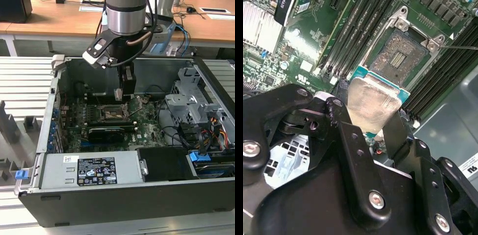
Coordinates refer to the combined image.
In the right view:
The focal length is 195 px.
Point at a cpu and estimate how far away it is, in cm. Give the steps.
Location: (373, 99)
Opposite edges: (348, 89), (391, 115)
Size in the image = √((391 − 348)² + (115 − 89)²) = 50 px
Actual size ≈ 3.9 cm
Distance from the camera = focal length × actual size / size in the image = 195 × 3.9 / 50 = 15.2 cm
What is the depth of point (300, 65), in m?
0.250
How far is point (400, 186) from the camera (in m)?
0.083
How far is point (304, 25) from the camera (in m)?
0.223
